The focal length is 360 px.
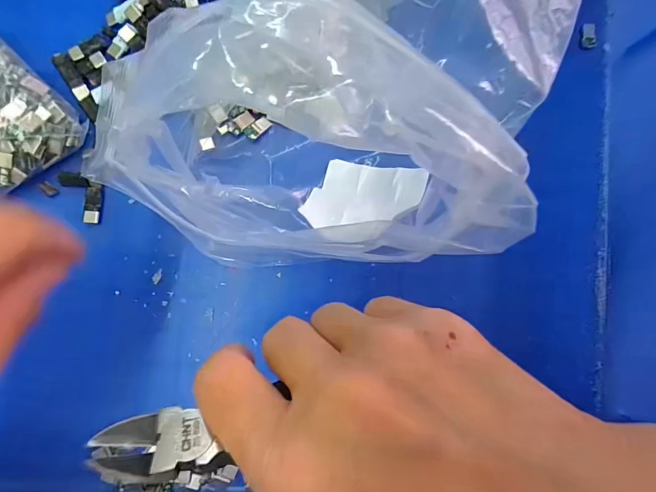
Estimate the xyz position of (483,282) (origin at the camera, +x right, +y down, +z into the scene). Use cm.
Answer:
(9.3, 2.2, 21.9)

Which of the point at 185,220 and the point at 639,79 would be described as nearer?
the point at 185,220

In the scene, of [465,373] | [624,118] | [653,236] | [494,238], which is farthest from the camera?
[624,118]

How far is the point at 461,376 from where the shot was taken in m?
0.091

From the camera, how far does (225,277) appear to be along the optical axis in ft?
0.687

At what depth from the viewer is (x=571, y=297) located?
0.744ft

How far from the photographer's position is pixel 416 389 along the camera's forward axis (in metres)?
0.087

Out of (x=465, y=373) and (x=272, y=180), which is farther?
(x=272, y=180)

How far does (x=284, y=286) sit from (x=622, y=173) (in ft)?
0.703

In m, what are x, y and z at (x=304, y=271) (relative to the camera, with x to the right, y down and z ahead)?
(-0.014, 0.015, 0.213)

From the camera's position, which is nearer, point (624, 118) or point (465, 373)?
point (465, 373)

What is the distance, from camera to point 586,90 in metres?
0.234

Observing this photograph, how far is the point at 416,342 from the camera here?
0.096 meters

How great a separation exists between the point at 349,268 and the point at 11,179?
7.31 inches

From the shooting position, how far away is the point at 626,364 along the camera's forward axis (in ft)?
0.683

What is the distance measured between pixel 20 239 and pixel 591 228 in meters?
0.282

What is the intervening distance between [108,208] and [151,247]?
0.105 feet

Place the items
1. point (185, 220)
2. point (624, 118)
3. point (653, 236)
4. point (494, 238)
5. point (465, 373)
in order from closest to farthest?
point (465, 373) < point (494, 238) < point (185, 220) < point (653, 236) < point (624, 118)

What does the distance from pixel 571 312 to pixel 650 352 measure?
0.041m

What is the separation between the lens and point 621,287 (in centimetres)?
21.5

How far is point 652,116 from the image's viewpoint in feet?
0.673

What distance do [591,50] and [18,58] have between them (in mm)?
337

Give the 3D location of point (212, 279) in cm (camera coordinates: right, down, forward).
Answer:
(-6.6, 1.9, 20.8)
